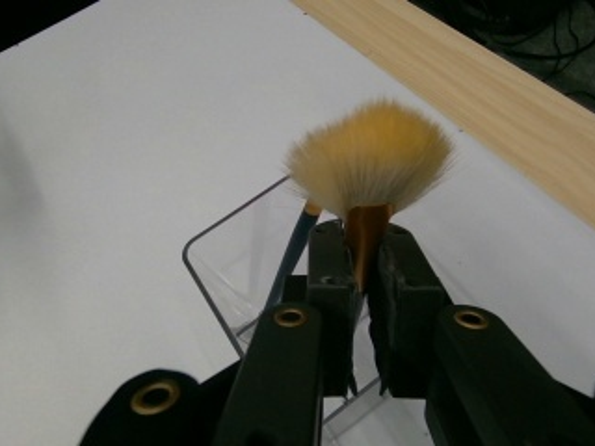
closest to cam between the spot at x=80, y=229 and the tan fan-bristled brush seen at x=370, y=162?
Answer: the tan fan-bristled brush seen at x=370, y=162
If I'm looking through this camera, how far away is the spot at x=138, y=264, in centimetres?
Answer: roughly 29 centimetres
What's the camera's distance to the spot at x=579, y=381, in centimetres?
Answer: roughly 20 centimetres
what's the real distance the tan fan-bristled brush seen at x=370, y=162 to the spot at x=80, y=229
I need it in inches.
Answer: roughly 12 inches
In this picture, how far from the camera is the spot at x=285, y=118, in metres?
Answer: roughly 0.33 metres
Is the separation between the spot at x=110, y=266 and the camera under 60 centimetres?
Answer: yes
